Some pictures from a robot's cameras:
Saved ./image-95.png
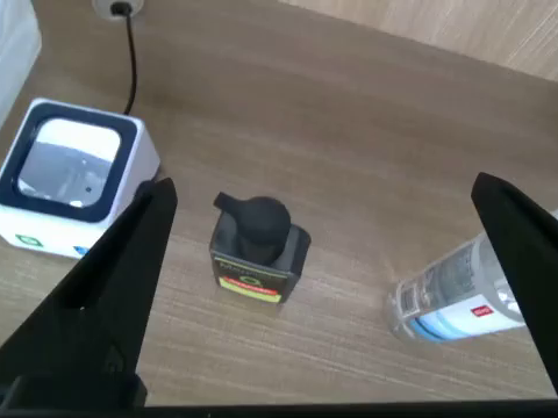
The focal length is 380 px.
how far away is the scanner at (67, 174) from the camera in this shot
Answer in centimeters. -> 30.1 cm.
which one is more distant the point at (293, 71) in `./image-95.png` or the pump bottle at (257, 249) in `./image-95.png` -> The point at (293, 71) in `./image-95.png`.
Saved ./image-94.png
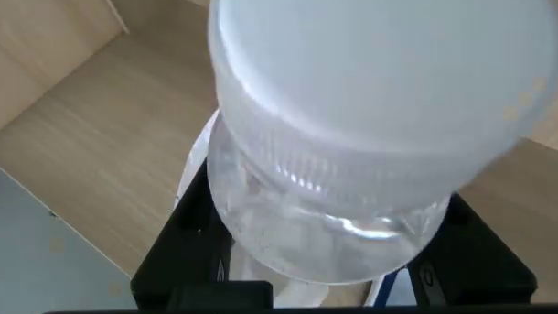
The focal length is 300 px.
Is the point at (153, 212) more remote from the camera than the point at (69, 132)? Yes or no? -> No.
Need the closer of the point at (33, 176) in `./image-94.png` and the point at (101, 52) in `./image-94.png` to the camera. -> The point at (33, 176) in `./image-94.png`.
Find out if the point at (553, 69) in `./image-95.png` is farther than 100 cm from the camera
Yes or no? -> No.
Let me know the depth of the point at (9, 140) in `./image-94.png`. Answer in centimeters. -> 51.1 cm.
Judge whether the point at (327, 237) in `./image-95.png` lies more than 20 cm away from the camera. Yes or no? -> Yes.
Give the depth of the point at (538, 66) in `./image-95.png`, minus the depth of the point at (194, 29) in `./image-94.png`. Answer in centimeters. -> -13.4 cm.
